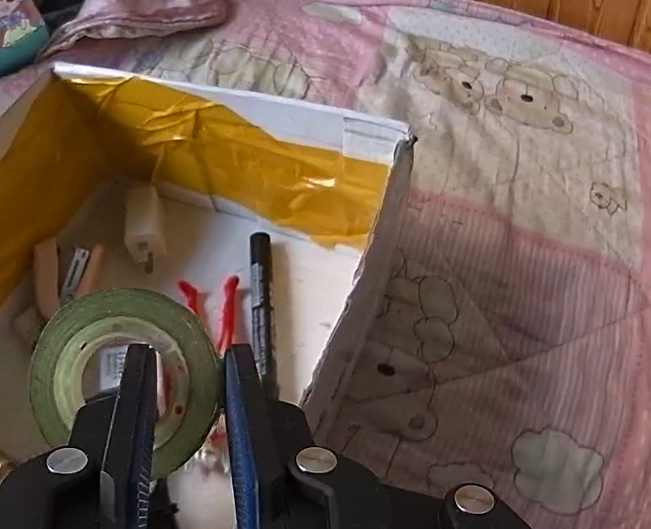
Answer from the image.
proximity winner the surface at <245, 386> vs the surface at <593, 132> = The surface at <245, 386>
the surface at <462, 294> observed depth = 13in
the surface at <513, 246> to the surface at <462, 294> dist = 2in
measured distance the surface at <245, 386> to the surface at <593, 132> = 16in
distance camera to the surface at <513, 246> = 13in
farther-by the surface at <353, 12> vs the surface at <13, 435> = 8in
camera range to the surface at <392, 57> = 17in
